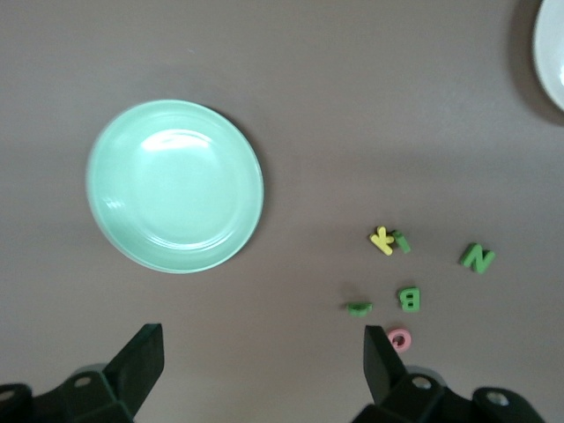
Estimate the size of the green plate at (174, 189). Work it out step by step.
Physical size ~ 20.1 cm
Opposite edges: (86, 186), (263, 186)
Apparent size = 263 - 86 = 177 px
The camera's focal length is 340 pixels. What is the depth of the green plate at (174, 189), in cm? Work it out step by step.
Distance from the camera = focal length * physical size / apparent size = 340 * 20.1 / 177 = 38.6 cm
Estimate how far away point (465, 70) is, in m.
0.379
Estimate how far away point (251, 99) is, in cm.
38.7
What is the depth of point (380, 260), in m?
0.432
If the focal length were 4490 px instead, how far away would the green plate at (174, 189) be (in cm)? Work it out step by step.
Distance from the camera = focal length * physical size / apparent size = 4490 * 20.1 / 177 = 509.9 cm
